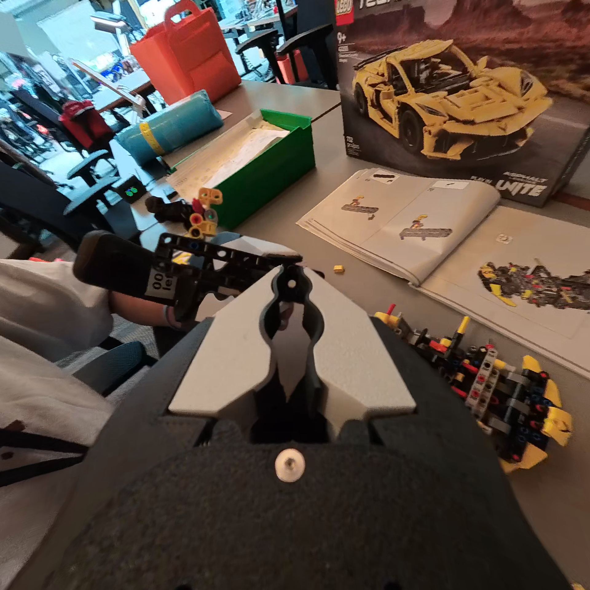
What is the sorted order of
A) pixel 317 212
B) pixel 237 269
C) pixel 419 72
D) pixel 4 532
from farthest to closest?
pixel 317 212 → pixel 419 72 → pixel 4 532 → pixel 237 269

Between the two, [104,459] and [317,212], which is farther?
[317,212]

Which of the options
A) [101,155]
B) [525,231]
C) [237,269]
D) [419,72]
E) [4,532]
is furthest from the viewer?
[101,155]

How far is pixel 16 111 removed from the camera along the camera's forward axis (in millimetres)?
3736

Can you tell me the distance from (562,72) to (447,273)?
0.228 m

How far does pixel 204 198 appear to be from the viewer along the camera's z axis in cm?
15.3

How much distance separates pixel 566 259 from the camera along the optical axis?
0.978ft

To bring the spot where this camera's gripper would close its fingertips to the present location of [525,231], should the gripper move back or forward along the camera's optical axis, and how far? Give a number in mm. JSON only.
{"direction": "forward", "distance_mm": 181}

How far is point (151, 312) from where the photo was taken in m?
0.378

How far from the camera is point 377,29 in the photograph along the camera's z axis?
0.364m

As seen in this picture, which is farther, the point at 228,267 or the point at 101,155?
the point at 101,155

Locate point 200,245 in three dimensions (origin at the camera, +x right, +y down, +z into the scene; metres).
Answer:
(-0.057, -0.029, 0.148)

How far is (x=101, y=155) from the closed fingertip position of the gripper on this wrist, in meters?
1.683

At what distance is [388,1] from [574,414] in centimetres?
53.1

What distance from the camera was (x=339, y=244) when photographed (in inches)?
16.92

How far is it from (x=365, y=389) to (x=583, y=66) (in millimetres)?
409

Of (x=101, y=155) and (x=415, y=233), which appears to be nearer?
(x=415, y=233)

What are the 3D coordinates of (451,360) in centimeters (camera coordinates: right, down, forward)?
(15.5, 6.5, 24.5)

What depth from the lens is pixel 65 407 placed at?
0.269 metres

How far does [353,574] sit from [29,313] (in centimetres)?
43.9

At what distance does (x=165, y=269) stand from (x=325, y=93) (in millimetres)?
951

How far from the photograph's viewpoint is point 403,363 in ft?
0.251

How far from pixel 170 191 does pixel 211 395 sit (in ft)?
2.728

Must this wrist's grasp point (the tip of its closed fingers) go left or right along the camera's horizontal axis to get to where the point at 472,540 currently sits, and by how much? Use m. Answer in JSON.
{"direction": "right", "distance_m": 0.030}

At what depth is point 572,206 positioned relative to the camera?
13.30 inches

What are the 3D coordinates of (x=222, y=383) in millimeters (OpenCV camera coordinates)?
(-21, 25, 70)

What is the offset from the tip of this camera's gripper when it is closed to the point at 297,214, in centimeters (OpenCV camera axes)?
(0.7, -15.0, 35.9)
